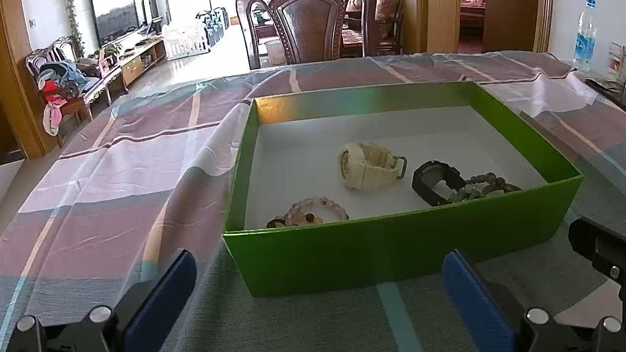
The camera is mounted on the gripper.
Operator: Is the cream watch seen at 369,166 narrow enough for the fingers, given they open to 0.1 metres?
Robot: yes
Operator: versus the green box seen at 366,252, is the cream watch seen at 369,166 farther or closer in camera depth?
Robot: farther
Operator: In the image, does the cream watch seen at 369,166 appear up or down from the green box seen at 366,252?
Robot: up
